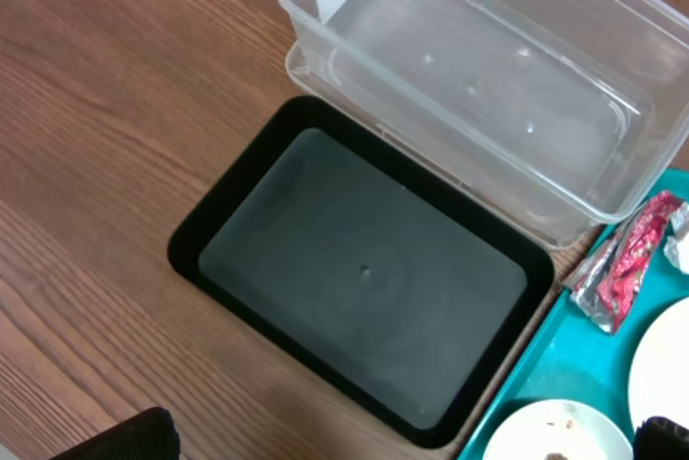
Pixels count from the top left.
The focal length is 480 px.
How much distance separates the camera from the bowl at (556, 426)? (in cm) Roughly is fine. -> 38 cm.
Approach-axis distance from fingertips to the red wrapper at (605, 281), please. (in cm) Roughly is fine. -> 28 cm.
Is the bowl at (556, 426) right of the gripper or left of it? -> Right.
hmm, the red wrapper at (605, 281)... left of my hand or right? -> Right.
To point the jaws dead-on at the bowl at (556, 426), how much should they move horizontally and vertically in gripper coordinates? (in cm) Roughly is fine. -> Right by 12 cm and down by 21 cm.
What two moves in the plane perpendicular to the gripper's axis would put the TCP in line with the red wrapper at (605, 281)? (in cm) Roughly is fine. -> Right by 16 cm and down by 11 cm.
